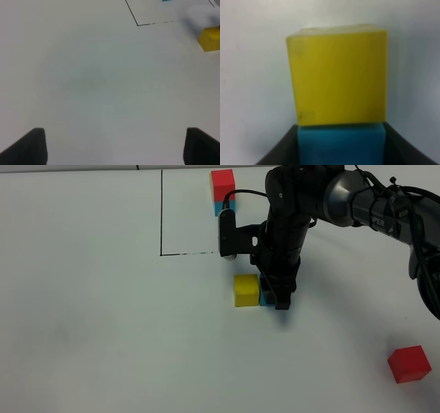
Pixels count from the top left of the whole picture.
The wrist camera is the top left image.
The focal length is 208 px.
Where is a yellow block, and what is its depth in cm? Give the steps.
Position in the image: (209, 38)
Opposite edges: (209, 27), (209, 51)
Size in pixels = 51 - 27 = 24 px
Actual size ~ 5.1 cm
Distance = focal length * actual size / size in pixels = 208 * 5.1 / 24 = 44.2 cm
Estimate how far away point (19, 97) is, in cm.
38.5
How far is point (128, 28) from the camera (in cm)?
49.3
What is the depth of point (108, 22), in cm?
50.6
